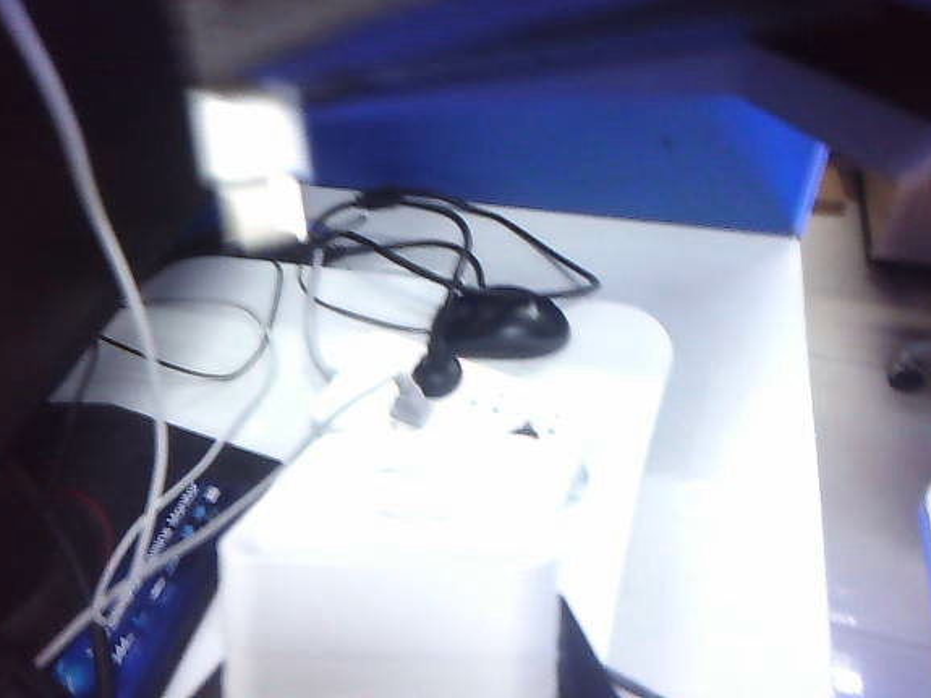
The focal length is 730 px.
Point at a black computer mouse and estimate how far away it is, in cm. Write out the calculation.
Pixel: (504, 321)
Edge pixels: (434, 323), (567, 323)
Apparent span = 567 - 434 = 133 px
True span ~ 10.4 cm
Depth = focal length * true span / apparent span = 730 * 10.4 / 133 = 57.1 cm
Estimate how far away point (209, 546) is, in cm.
46.4
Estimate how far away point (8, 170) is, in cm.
34.5
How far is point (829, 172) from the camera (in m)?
2.175
